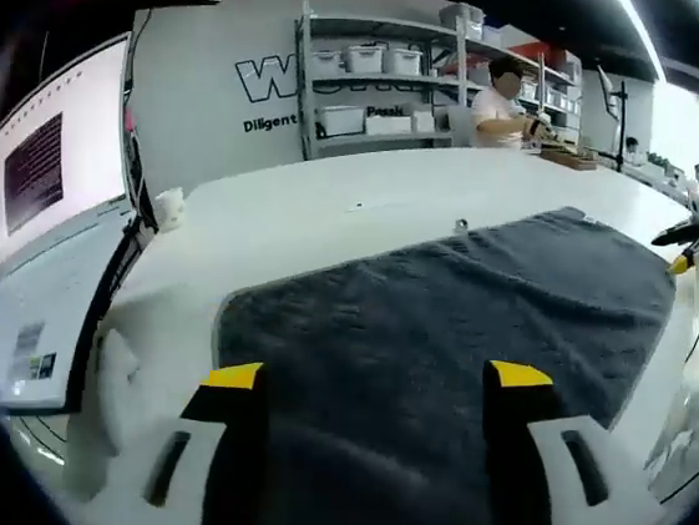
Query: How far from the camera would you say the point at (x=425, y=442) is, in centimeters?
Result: 14.7 centimeters
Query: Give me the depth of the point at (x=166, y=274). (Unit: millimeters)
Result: 365 millimeters
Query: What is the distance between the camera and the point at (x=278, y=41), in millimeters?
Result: 2118 millimeters
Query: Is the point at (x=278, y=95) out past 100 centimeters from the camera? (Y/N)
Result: Y
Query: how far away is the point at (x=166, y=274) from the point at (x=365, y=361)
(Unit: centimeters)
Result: 36.1 centimeters
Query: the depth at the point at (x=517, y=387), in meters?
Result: 0.076 meters
